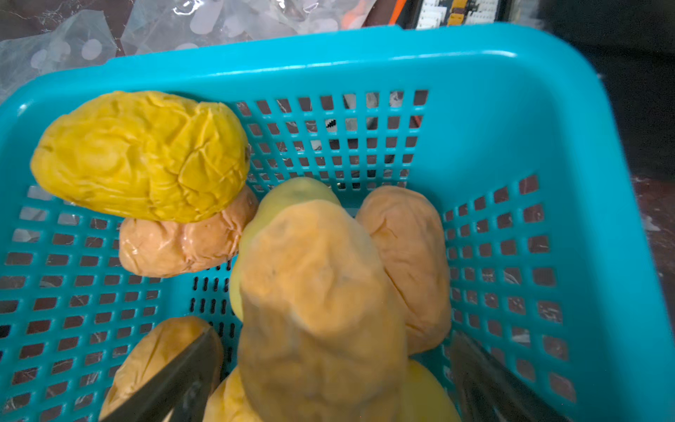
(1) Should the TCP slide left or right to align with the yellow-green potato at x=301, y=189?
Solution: I'd say left.
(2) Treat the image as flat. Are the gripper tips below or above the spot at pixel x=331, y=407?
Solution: The gripper tips appear above the spot at pixel x=331, y=407 in the image.
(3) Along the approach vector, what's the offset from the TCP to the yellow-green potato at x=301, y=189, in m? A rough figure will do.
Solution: Roughly 0.07 m ahead of the tips.
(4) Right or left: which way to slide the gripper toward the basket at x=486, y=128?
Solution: Should be right.
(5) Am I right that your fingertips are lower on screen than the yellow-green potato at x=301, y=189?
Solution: Yes.
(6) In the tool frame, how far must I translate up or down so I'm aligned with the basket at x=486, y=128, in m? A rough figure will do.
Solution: It's 0.07 m up in the gripper's frame.
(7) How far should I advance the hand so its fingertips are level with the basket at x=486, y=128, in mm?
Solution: 45 mm in the pointing direction.
